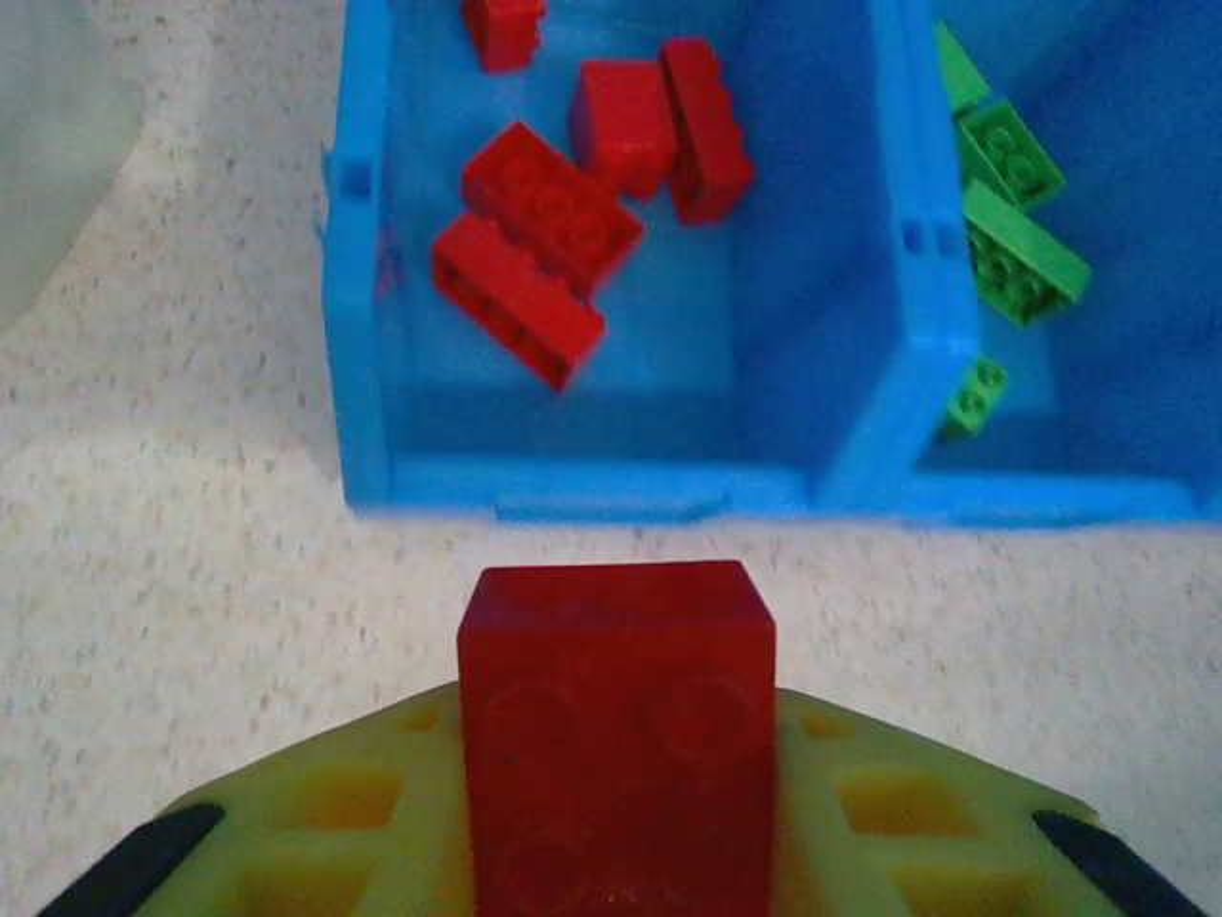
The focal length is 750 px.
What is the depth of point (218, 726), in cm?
23.5
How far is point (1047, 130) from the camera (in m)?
0.328
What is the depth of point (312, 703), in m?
0.242
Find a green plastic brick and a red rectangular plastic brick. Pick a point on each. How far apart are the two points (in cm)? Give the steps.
Green plastic brick: pixel (1003, 153), depth ≈ 32.3 cm
Red rectangular plastic brick: pixel (493, 281), depth ≈ 25.0 cm
Gap in the image plane ≈ 22.5 cm
Depth gap = 32.3 - 25.0 = 7.3 cm
Distance = sqrt(gap in the image plane^2 + depth gap^2) = sqrt(22.5^2 + 7.3^2) = 23.7 cm
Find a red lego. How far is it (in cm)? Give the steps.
Location: (617, 688)
Edge pixels: (464, 739), (774, 739)
Size in pixels = 774 - 464 = 310 px
Actual size ≈ 3.0 cm
Distance = focal length * actual size / size in pixels = 750 * 3.0 / 310 = 7.3 cm
